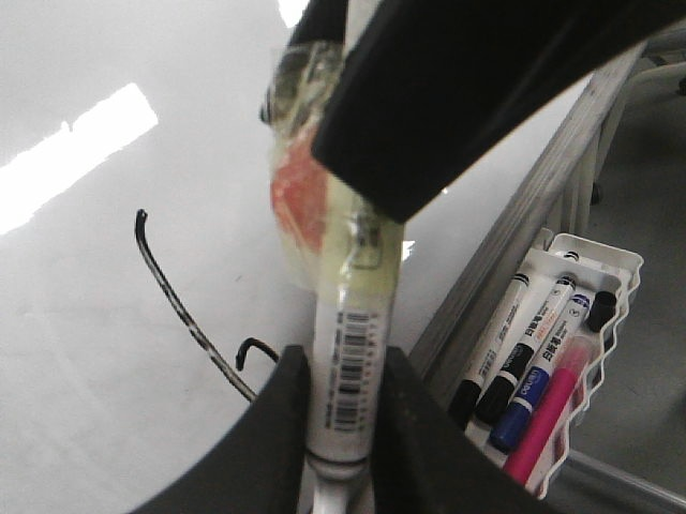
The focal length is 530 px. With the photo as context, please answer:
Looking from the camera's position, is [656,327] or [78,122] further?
[656,327]

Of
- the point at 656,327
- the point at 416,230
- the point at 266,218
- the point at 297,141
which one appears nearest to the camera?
the point at 297,141

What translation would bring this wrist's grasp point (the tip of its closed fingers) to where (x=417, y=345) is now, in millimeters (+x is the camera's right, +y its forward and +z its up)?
(30, 96, -11)

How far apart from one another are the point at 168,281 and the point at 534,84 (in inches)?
5.22

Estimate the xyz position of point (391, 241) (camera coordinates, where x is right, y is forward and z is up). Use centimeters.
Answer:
(0.9, 9.5, -0.1)

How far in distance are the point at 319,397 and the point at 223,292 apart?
0.293ft

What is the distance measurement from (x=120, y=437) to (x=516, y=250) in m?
0.183

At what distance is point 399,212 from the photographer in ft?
0.299

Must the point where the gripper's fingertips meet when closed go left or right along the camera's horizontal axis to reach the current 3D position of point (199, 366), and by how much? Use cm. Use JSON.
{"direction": "left", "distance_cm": 4.5}

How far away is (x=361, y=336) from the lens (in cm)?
9.6

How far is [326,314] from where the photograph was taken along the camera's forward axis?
0.316 feet

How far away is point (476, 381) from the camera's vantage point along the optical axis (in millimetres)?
388

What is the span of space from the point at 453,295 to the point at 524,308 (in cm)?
22.7

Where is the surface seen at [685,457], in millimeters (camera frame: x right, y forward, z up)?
(684, 1065, -445)

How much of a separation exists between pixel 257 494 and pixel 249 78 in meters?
0.185

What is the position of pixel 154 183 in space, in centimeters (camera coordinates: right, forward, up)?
(-6.5, 18.4, 1.8)

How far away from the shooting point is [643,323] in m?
1.320

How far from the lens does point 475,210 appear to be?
0.834 feet

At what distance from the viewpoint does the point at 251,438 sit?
0.252 feet

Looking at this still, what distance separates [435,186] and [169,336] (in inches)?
4.45

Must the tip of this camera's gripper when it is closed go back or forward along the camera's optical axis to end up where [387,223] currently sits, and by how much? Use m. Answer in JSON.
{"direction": "back", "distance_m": 0.023}

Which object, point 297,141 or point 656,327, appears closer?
point 297,141

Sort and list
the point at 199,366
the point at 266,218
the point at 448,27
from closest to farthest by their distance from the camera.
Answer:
the point at 448,27, the point at 199,366, the point at 266,218

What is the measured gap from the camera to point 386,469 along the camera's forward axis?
0.090m

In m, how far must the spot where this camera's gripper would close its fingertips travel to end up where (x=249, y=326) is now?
0.070

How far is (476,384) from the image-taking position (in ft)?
1.269
